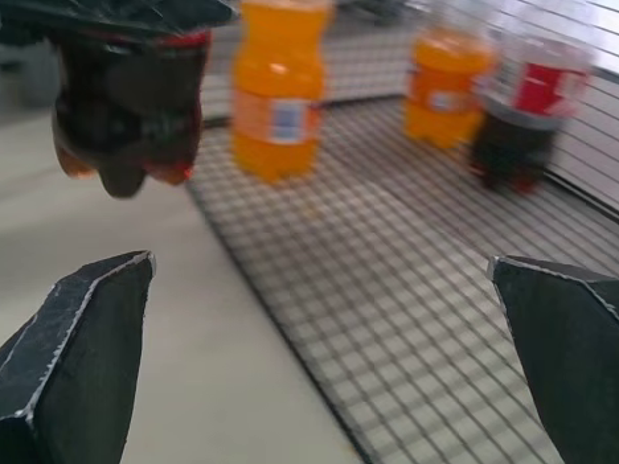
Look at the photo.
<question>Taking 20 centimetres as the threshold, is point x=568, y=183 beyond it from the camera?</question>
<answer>yes</answer>
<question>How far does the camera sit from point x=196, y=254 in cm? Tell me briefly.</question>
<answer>Maybe 29.8 centimetres.</answer>
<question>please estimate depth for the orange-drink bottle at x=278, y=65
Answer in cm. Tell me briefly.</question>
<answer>Estimated at 31.4 centimetres.</answer>
